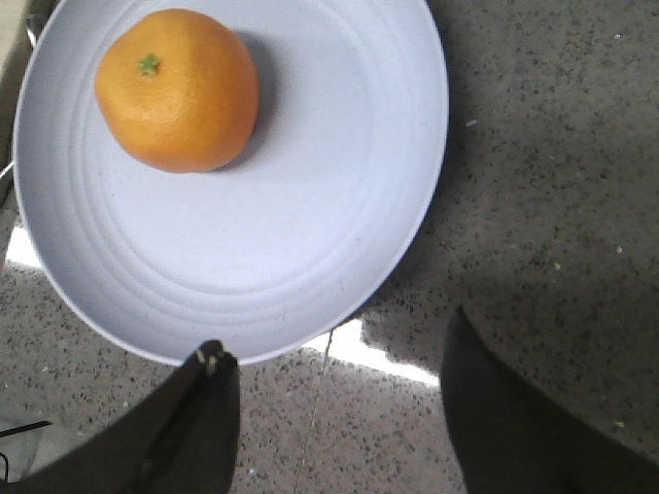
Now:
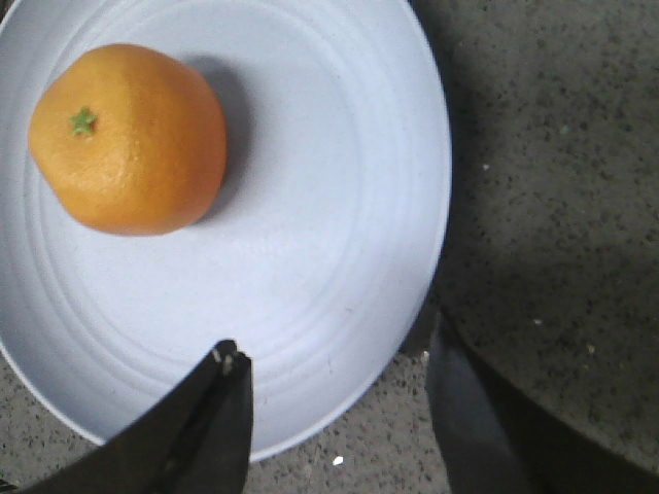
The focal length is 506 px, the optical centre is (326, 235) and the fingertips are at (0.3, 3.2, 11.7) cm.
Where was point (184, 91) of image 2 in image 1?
[232, 47]
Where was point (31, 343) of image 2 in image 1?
[71, 272]
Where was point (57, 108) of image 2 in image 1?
[125, 55]
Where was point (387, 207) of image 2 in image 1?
[393, 153]
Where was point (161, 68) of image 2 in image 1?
[214, 27]
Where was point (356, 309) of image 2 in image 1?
[365, 237]
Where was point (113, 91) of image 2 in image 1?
[176, 40]
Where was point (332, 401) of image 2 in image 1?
[340, 309]
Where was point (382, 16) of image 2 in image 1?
out of view
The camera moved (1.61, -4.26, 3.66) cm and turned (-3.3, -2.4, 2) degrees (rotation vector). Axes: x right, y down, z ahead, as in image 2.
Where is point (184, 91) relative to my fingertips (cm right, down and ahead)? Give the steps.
In image 1: (232, 47)
Lens distortion: small
Corrected for the turn = (232, 47) rotated by (3.3, 2.4, -2) degrees = (245, 18)
Disparity in y = 18 - 91 = -73 px
Pixels from centre = 18 - 235 = -217 px
Depth = (focal length × move down - pixels from centre × move ahead) / disparity = (506 × (-4.26) - (-217) × 3.66) / (-73) = (-2155.56 - (-794.22)) / (-73) = -1361.34 / (-73) = 18.6 cm
Right of the camera = (x - centre x) × depth / focal length = (184 - 326) × 18.6 / 506 = -5.2 cm
Down from the camera = (y - centre y) × depth / focal length = (91 - 235) × 18.6 / 506 = -5.3 cm
From the fingertips = (right, down, depth) - fingertips = (-5.2, -5.3, 18.6) - (0.3, 3.2, 11.7) = (-5.5, -8.5, 6.9) cm
Would the fingertips close on that exact spot? no
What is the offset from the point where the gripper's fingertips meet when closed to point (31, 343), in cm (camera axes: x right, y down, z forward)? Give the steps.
In image 1: (71, 272)
Lens distortion: small
Corrected for the turn = (71, 272) rotated by (3.3, 2.4, -2) degrees = (99, 251)
Disparity in y = 251 - 343 = -92 px
Pixels from centre = 251 - 235 = 16 px
Depth = (focal length × move down - pixels from centre × move ahead) / disparity = (506 × (-4.26) - 16 × 3.66) / (-92) = (-2155.56 - 58.56) / (-92) = -2214.12 / (-92) = 24.1 cm
Right of the camera ≈ -13.9 cm
Down from the camera ≈ 5.1 cm
From the fingertips = (right, down, depth) - fingertips = (-13.9, 5.1, 24.1) - (0.3, 3.2, 11.7) = (-14.2, 1.9, 12.4) cm
Would the fingertips close on that exact spot? no
